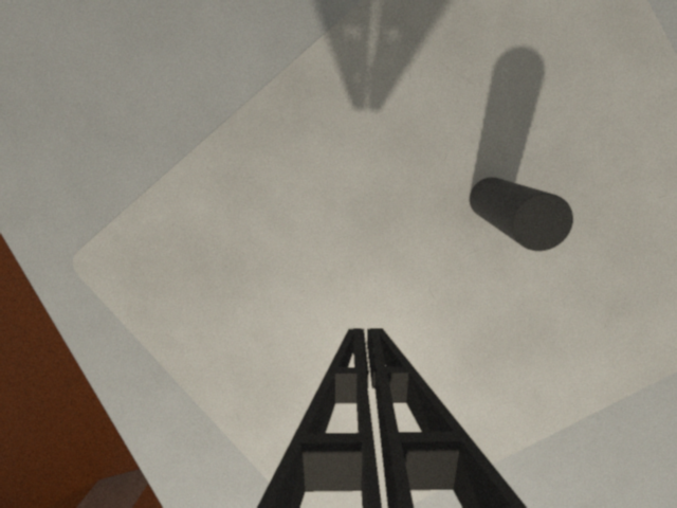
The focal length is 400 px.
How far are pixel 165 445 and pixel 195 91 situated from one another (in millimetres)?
260

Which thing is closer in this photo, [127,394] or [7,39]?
[7,39]

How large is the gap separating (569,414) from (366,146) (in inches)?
8.91

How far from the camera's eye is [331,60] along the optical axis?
0.224 m

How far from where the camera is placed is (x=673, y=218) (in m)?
0.231

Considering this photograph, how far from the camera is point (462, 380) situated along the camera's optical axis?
271mm

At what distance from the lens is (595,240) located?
23.8cm

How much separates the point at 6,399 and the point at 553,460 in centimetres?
158.6

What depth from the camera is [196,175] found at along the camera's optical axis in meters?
0.249

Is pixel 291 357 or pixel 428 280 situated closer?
pixel 428 280

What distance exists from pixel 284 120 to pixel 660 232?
232mm

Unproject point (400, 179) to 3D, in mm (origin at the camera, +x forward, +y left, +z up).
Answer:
(239, -37, 45)

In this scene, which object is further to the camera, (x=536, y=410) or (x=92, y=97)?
(x=536, y=410)

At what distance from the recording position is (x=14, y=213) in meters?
0.267

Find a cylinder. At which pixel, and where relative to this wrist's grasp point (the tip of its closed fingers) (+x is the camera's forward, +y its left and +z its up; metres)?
[523,213], offset (0.013, -0.065, 0.048)

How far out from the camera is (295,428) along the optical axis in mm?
294

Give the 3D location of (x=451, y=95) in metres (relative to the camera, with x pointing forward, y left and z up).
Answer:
(0.224, -0.064, 0.089)

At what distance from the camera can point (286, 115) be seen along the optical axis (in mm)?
234
